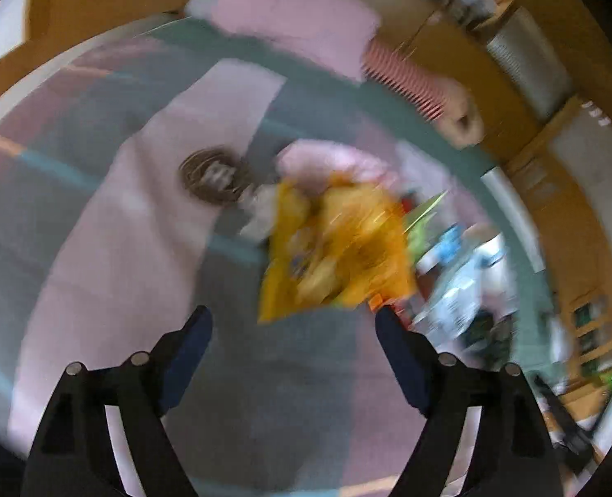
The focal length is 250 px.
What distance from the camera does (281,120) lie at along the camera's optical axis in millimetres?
337

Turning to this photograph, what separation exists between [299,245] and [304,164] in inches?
4.64

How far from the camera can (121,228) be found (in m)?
0.170

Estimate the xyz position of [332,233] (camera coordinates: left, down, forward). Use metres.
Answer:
(-0.018, -0.010, 0.173)

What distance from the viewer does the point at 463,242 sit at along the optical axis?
28.9 cm

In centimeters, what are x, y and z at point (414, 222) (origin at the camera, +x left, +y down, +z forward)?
(-10.8, -2.5, 23.2)

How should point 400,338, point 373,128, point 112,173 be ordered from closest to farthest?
point 400,338 < point 112,173 < point 373,128

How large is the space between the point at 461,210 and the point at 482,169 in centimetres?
63.2

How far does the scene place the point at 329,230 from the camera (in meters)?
0.172

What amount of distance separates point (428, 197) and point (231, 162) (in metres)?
0.347

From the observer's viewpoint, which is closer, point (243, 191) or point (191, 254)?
point (191, 254)

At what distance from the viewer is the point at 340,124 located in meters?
0.406

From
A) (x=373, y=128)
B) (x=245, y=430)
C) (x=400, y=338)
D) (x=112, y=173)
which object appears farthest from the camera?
(x=373, y=128)

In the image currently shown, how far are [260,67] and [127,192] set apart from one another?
399 millimetres

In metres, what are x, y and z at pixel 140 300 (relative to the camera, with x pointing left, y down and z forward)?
(0.123, 0.040, 0.156)

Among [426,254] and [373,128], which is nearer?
[426,254]

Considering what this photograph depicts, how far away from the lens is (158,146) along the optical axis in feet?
0.730

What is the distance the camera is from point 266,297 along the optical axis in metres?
0.187

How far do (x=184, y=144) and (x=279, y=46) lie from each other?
502 mm

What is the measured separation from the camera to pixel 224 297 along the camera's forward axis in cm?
18.9

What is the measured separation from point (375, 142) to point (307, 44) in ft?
1.199

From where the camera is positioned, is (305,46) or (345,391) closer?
(345,391)

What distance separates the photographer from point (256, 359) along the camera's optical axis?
17.7cm
